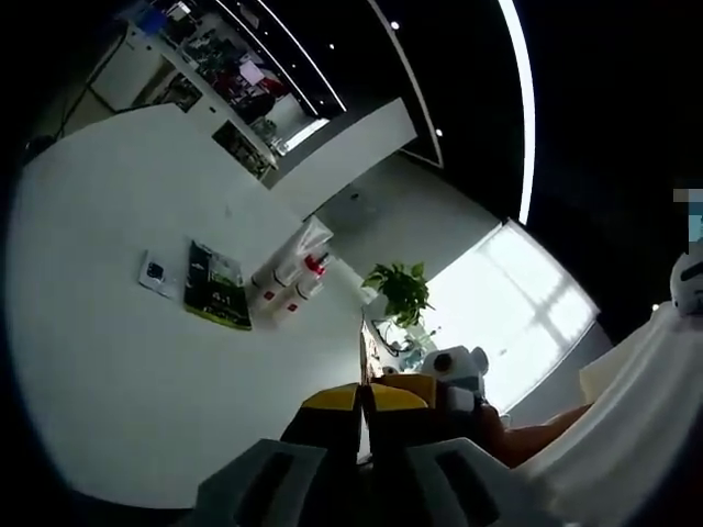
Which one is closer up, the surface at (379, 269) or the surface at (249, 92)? surface at (379, 269)
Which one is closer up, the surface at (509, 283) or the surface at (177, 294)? surface at (177, 294)
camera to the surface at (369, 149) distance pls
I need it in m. 2.62
